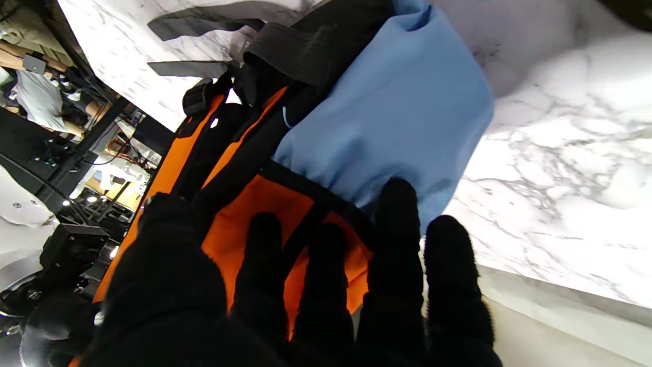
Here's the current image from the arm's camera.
| point [81, 15] vs point [77, 345] nearer | point [77, 345] |
| point-to-point distance point [543, 209]–point [146, 101] | 0.834 metres |
| blue side pocket in view | yes |
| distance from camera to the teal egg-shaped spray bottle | can't see any teal egg-shaped spray bottle |
